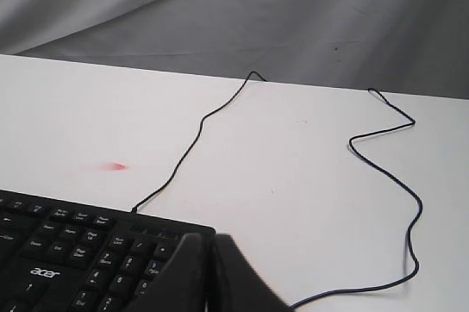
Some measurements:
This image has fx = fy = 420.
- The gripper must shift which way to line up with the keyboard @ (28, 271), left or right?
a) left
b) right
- a)
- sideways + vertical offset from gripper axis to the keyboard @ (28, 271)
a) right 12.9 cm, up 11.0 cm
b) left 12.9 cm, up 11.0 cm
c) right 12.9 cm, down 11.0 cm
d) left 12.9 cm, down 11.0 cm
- d)
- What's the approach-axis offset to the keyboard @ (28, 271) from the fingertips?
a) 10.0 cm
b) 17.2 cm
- b)
